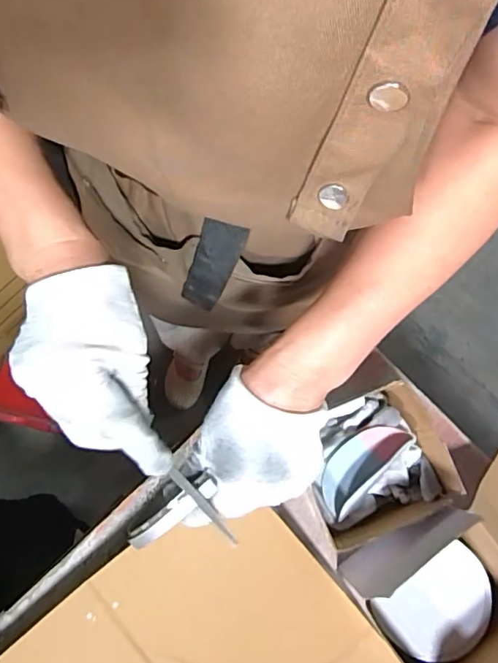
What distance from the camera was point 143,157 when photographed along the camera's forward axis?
23.5 centimetres

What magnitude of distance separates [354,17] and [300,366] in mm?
200

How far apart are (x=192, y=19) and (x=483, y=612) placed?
0.609 metres

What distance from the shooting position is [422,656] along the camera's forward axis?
0.542 meters

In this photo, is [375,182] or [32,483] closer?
[375,182]

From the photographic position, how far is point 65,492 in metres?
1.324

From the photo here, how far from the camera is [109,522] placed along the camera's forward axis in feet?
2.009

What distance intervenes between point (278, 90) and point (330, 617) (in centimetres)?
55.9

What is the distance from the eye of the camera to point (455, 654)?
1.761 ft

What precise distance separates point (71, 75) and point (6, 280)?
478mm

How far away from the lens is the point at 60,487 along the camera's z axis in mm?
1324

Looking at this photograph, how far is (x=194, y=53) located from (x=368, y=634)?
597 mm

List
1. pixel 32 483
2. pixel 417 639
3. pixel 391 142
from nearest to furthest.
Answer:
pixel 391 142 → pixel 417 639 → pixel 32 483

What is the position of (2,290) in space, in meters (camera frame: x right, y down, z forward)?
(-0.300, -0.051, 0.632)

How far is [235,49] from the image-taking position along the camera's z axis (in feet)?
0.569

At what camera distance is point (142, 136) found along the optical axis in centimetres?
22.2

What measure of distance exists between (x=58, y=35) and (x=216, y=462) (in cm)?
24.4

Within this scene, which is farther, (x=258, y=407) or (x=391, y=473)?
(x=391, y=473)

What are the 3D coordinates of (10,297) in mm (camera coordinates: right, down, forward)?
(-300, -43, 655)

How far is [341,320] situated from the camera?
31.8 cm

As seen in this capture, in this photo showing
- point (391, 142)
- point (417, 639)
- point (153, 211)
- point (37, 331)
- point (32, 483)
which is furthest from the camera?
point (32, 483)

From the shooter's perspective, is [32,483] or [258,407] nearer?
[258,407]

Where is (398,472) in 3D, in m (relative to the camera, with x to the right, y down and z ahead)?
(0.165, 0.155, 0.577)
